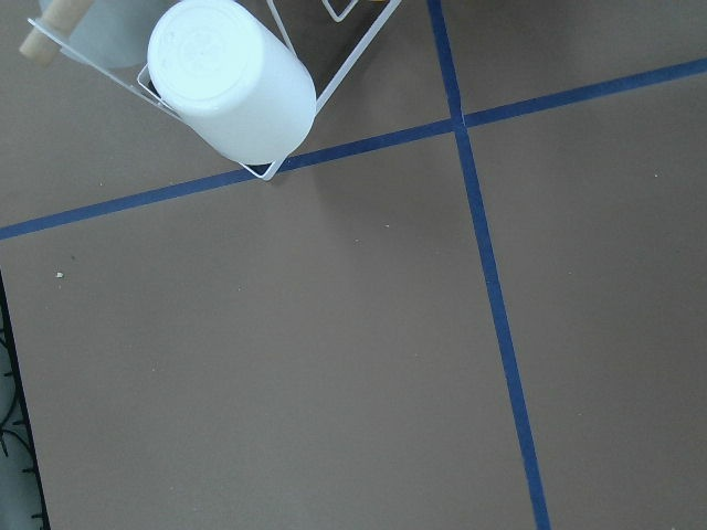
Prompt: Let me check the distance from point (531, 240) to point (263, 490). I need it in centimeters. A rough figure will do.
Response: 28cm

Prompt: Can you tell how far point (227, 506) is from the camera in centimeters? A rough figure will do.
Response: 41cm

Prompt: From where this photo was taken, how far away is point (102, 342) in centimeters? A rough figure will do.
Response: 42cm

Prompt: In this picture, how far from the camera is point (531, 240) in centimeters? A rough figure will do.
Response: 38cm

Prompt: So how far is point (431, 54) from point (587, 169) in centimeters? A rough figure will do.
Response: 14cm

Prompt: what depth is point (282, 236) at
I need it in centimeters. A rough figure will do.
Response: 40cm

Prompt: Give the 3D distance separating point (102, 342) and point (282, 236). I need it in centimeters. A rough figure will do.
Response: 18cm

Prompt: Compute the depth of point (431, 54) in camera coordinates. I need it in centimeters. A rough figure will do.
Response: 39cm

